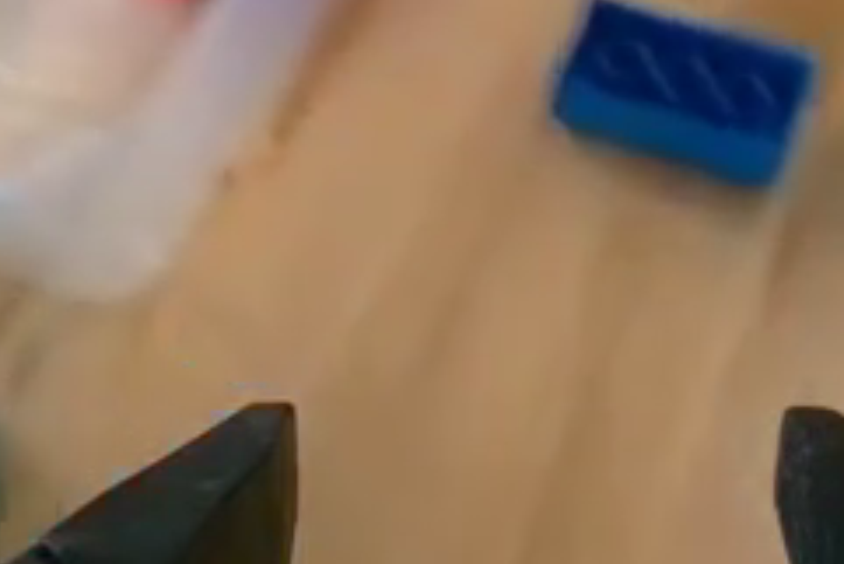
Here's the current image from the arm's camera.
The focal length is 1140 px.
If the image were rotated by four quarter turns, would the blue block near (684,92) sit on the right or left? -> right
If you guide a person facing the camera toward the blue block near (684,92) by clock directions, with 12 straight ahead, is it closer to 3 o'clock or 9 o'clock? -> 9 o'clock
